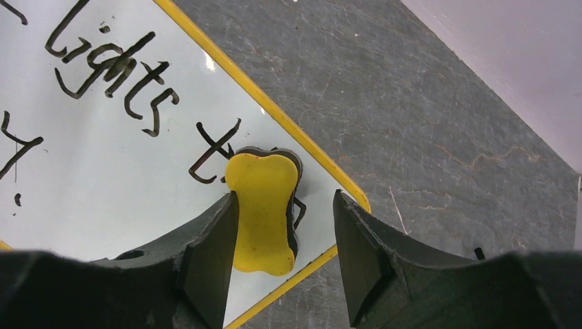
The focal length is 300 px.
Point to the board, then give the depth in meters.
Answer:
(103, 171), 0.177 meters

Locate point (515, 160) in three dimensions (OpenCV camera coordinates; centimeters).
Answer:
(39.0, -0.9, 50.7)

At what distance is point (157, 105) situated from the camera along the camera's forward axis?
16.0cm

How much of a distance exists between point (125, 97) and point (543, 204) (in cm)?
64.9

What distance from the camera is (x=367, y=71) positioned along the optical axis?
40.9 cm

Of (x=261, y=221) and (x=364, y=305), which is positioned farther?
(x=261, y=221)

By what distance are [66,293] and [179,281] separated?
3.0 cm

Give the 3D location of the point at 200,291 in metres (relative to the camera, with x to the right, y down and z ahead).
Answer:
(-0.024, 0.034, 0.080)

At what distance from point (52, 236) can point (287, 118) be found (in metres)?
0.179

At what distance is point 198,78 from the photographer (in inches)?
6.03

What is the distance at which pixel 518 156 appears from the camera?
1.682 ft

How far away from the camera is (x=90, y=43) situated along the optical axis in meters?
0.153

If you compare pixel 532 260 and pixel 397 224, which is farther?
pixel 397 224

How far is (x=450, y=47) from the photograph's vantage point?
1.630 ft

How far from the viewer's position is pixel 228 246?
117 millimetres

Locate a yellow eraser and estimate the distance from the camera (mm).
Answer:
[260,205], 150 mm

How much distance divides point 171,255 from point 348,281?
0.218ft

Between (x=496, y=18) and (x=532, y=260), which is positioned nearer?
(x=532, y=260)

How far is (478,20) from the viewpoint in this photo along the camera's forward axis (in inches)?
18.38
